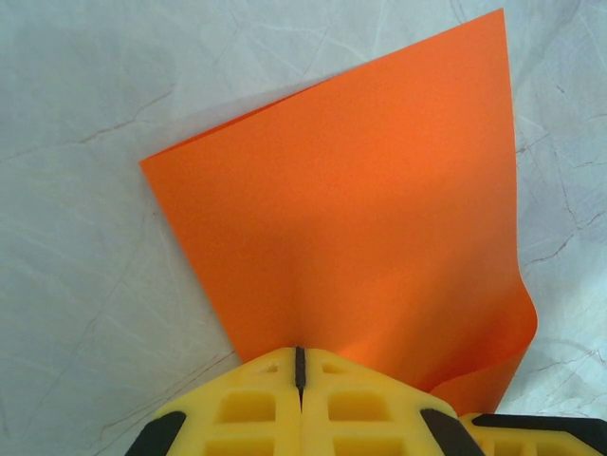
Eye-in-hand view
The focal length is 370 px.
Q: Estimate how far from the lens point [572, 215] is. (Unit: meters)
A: 0.142
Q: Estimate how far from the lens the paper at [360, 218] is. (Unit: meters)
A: 0.091
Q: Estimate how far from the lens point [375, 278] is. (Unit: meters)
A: 0.098
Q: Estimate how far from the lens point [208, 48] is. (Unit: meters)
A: 0.065
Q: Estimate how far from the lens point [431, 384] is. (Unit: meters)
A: 0.124
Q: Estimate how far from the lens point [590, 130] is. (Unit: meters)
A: 0.132
